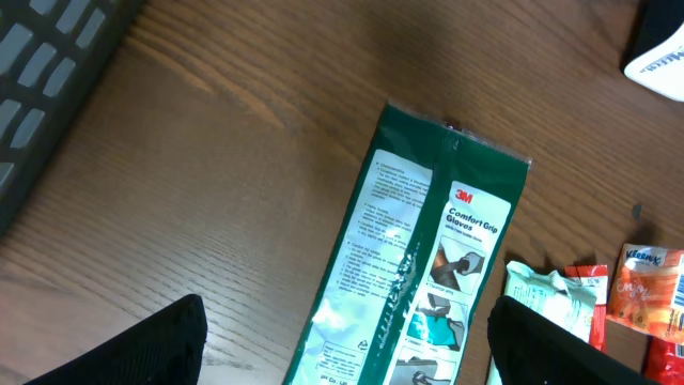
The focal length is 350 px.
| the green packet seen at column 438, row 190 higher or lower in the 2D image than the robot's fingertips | higher |
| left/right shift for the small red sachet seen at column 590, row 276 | right: 22.0 cm |
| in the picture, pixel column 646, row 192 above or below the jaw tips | above |
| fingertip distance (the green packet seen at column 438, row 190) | 21.1 cm |
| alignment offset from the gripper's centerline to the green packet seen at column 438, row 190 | right: 7.8 cm and down: 5.3 cm |
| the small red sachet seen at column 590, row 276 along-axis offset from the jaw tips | 17.4 cm |
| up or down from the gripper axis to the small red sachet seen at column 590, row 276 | down |
